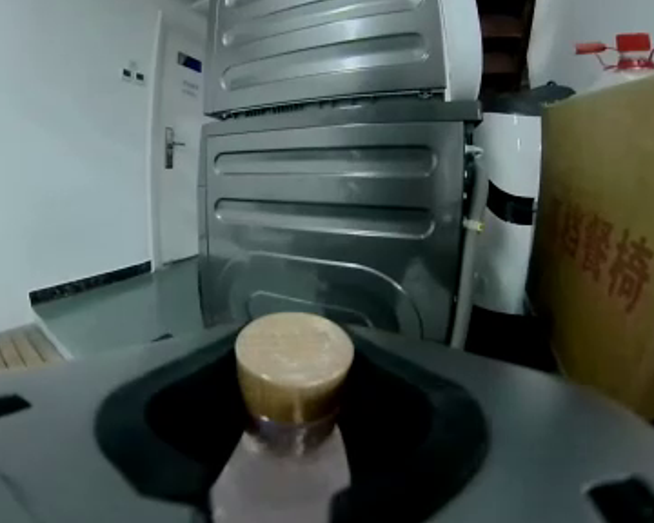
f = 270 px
- Please tell me the depth of the cap seen at [293, 369] as seen from the camera. Use cm.
= 7.7
- Is distance camera to the spot at pixel [362, 66] smaller than 20 cm? (Y/N)
= N.
- Estimate the true distance between the spot at pixel [226, 135] and the cap seen at [293, 369]. Use cm.
= 51.5
- Tell me how far into the scene the spot at pixel [226, 135] sits, measured from the camera. Use cm.
= 47.1
